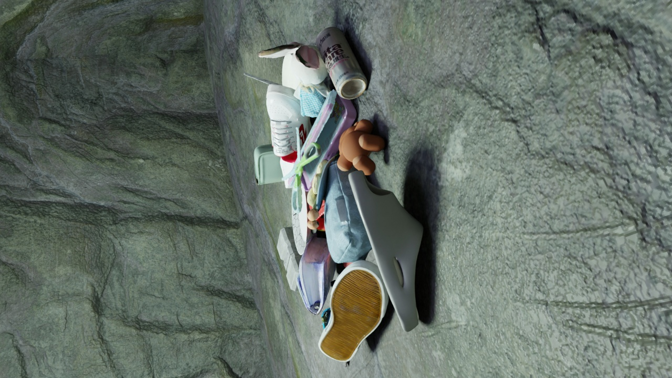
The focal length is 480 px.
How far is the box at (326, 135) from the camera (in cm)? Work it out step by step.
Edges: (352, 103), (304, 188)
True size across the view ≈ 19.0 cm
Size in pixels = √((352 − 304)² + (188 − 103)²) = 98 px
Depth = focal length × true size ÷ size in pixels = 480 × 19.0 ÷ 98 = 93.1 cm
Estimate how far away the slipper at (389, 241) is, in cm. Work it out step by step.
Edges: (360, 170), (413, 329)
True size across the view ≈ 24.8 cm
Size in pixels = √((413 − 360)² + (329 − 170)²) = 168 px
Depth = focal length × true size ÷ size in pixels = 480 × 24.8 ÷ 168 = 70.9 cm
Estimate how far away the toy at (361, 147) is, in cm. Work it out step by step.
Edges: (364, 119), (364, 175)
True size across the view ≈ 9.5 cm
Size in pixels = 175 − 119 = 56 px
Depth = focal length × true size ÷ size in pixels = 480 × 9.5 ÷ 56 = 81.4 cm
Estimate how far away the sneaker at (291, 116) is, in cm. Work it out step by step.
Edges: (274, 83), (284, 156)
True size across the view ≈ 16.3 cm
Size in pixels = √((284 − 274)² + (156 − 83)²) = 74 px
Depth = focal length × true size ÷ size in pixels = 480 × 16.3 ÷ 74 = 105.7 cm
